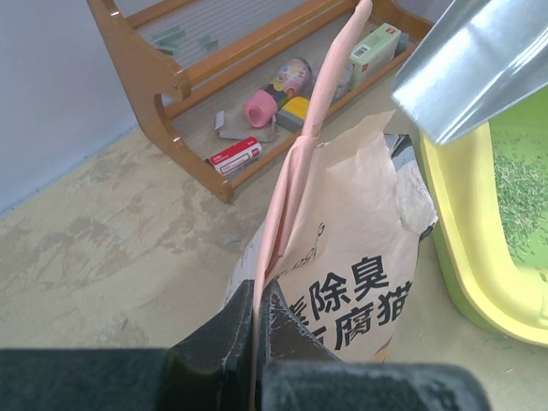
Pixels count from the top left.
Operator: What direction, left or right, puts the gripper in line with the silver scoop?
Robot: right
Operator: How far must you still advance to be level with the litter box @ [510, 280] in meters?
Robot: 0.089 meters
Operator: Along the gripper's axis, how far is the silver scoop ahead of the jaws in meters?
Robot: 0.143 meters
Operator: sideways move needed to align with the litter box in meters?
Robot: 0.202 meters right
